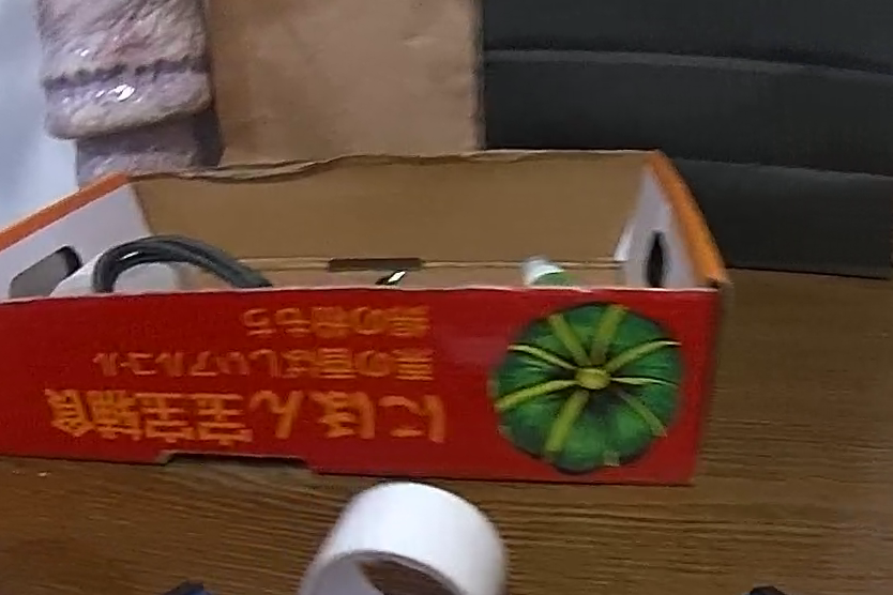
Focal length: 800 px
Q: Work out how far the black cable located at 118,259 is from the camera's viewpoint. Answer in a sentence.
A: From where the picture was taken, the black cable located at 118,259 is about 13.1 inches away.
